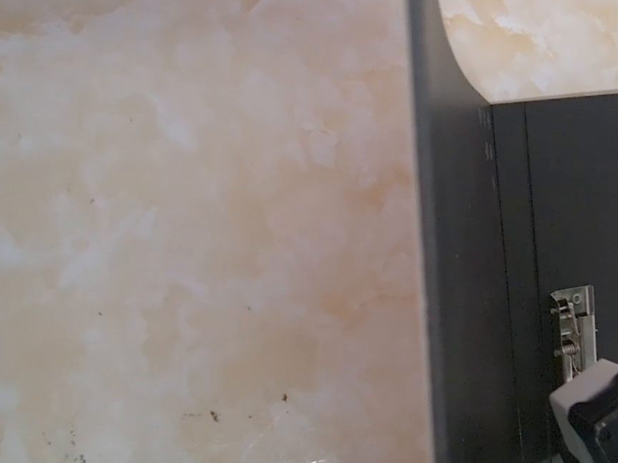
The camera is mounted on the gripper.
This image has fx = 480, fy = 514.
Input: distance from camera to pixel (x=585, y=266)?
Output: about 252 millimetres
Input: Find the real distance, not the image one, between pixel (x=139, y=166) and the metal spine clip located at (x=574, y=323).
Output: about 236 millimetres
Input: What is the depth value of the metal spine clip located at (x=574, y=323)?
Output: about 250 millimetres
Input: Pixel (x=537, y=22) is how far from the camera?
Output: about 249 millimetres
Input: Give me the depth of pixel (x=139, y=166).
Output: about 251 millimetres
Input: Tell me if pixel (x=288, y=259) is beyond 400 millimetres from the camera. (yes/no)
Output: no
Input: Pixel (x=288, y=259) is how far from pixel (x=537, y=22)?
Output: about 179 millimetres
